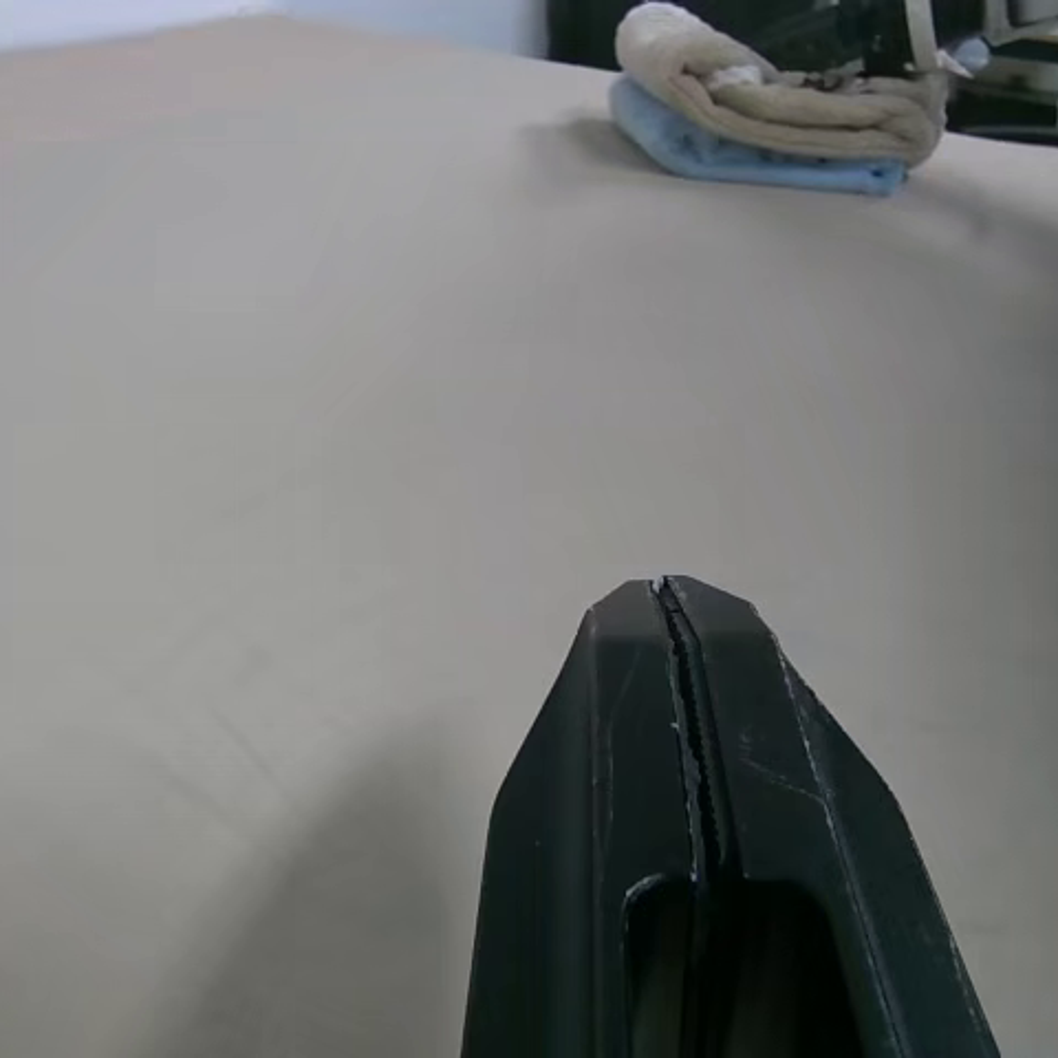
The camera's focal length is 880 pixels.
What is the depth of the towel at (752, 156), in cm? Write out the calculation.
True size ≈ 15.3 cm
Edges: (613, 113), (878, 195)
Apparent size = √((878 − 613)² + (195 − 113)²) = 277 px
Depth = focal length × true size ÷ apparent size = 880 × 15.3 ÷ 277 = 48.6 cm
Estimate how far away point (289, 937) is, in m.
0.116
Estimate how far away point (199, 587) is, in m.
0.174
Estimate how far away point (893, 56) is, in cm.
44.2
